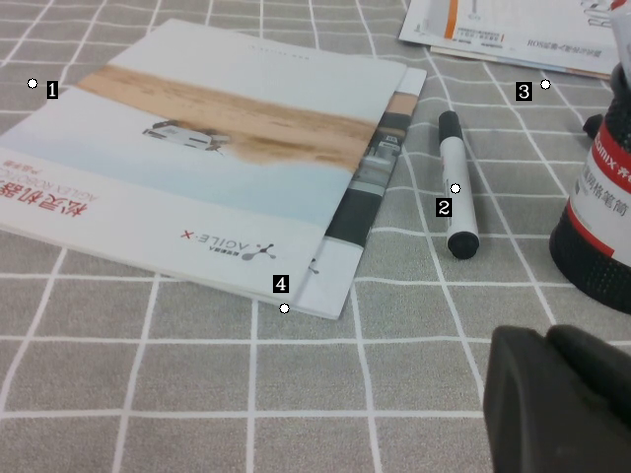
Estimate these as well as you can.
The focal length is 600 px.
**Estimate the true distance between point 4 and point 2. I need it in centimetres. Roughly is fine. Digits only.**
12

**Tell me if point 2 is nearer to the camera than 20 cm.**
No

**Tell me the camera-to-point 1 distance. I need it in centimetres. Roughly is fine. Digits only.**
45

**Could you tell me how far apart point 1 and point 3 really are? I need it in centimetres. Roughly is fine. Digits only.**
39

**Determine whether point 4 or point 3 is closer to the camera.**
point 4

